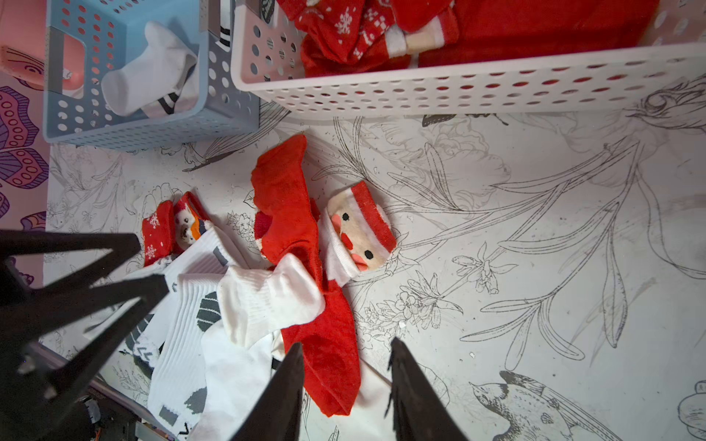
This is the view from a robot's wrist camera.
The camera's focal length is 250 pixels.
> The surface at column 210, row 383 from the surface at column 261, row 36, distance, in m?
0.338 meters
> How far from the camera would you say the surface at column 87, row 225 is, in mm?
It's 434 millimeters away.
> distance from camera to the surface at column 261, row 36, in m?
Looks like 0.214 meters.
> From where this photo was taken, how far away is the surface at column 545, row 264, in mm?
The camera is 191 millimeters from the surface at column 545, row 264.
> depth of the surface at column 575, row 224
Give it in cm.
Its depth is about 18.5 centimeters.
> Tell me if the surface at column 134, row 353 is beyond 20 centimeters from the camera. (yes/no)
Yes
